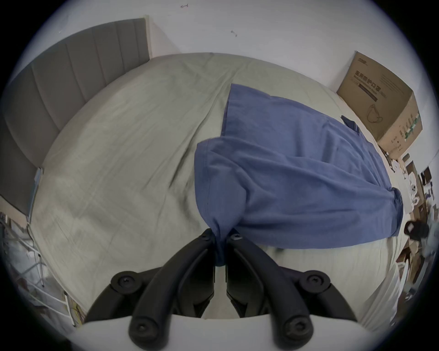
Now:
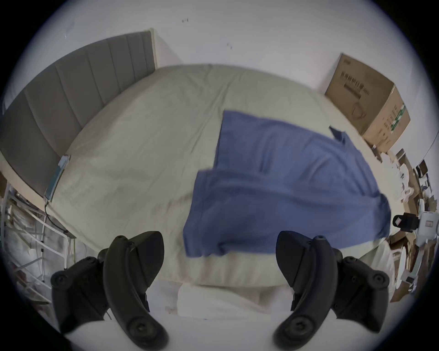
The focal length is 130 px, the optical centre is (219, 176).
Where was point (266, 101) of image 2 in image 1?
[282, 94]
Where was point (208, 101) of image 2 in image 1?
[206, 91]
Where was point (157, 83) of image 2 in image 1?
[147, 72]
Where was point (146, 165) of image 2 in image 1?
[108, 197]
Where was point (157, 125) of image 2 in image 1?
[131, 127]
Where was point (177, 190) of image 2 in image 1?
[150, 250]
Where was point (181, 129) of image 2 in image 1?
[162, 134]
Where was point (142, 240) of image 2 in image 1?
on the gripper
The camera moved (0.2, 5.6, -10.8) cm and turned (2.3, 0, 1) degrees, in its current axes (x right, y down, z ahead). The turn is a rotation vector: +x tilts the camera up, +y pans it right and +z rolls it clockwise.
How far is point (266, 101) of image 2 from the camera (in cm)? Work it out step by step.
Match in image 1: (282, 94)
Lens distortion: too large to triangulate
Estimated depth ≈ 42.0 cm
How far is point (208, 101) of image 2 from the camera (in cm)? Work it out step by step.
Match in image 1: (206, 91)
Lens distortion: too large to triangulate
Estimated depth ≈ 37.6 cm
